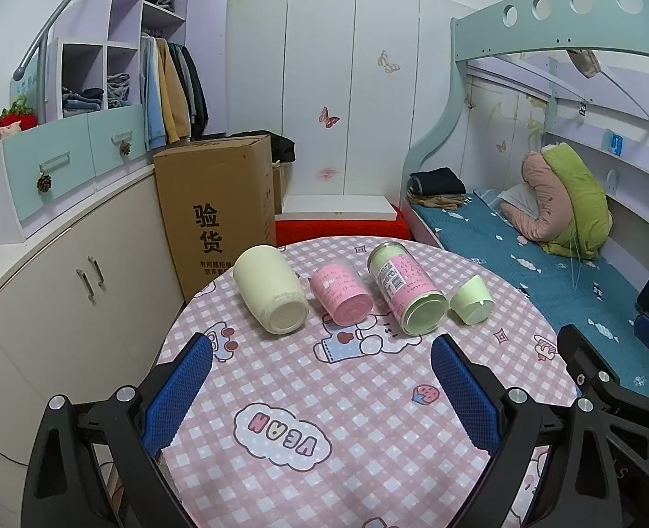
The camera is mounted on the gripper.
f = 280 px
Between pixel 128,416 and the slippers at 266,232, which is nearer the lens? not visible
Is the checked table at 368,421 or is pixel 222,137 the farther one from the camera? pixel 222,137
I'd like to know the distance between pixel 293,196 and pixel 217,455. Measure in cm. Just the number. 165.4
